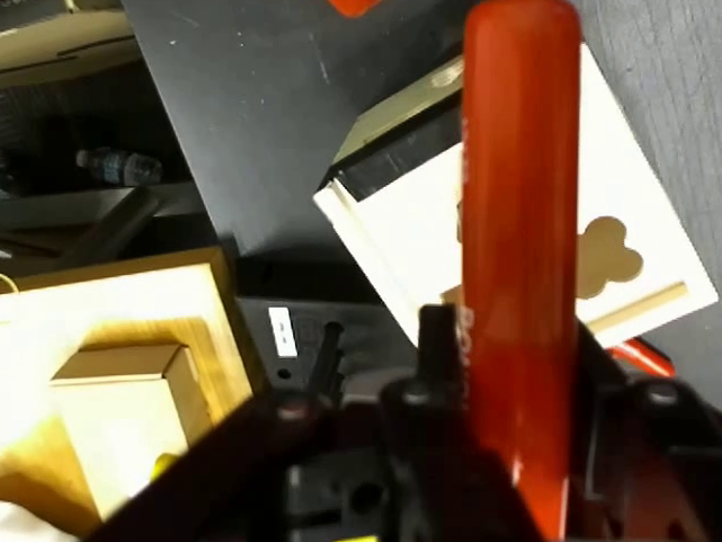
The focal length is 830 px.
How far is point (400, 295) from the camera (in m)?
0.437
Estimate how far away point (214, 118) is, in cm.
54.9
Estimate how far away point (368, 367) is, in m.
0.564
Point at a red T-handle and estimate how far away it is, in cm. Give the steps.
Position in the image: (522, 197)
Edges: (462, 267), (576, 268)
Apparent span = √((576 - 462)² + (268 - 267)²) = 114 px
Real span ≈ 1.9 cm
Depth = focal length · real span / apparent span = 830 · 1.9 / 114 = 13.8 cm
